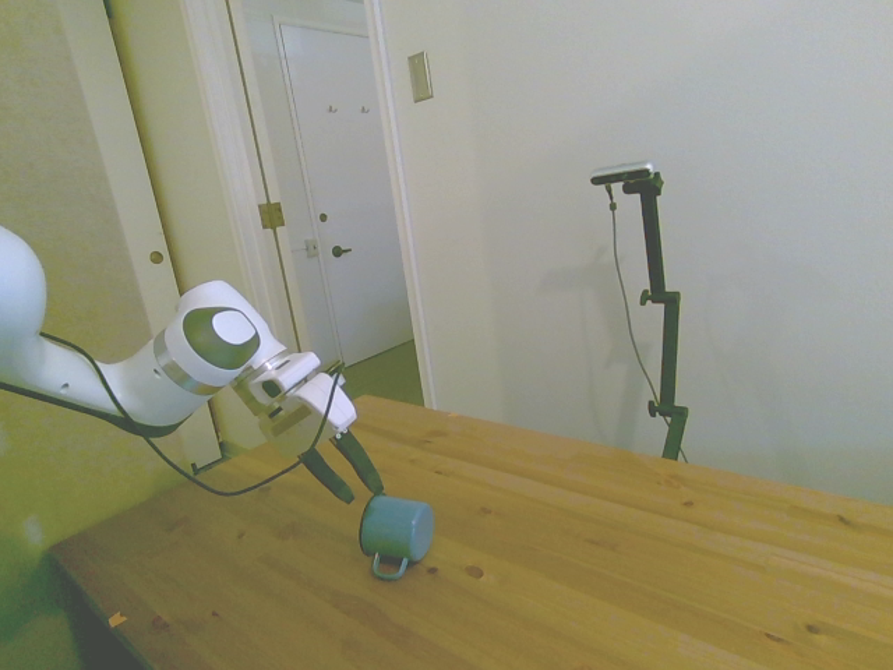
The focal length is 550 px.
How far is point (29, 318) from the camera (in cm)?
45.7
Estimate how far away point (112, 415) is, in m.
0.616
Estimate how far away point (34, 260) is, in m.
0.458
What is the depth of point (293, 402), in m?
0.695
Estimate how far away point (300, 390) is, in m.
0.668
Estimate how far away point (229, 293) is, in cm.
71.6
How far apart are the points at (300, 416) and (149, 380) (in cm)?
18.1
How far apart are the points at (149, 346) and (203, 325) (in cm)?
7.5
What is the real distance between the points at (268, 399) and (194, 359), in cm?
11.9
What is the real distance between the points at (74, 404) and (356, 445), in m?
0.316
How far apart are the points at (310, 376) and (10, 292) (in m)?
0.321
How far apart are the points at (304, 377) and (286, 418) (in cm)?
9.1
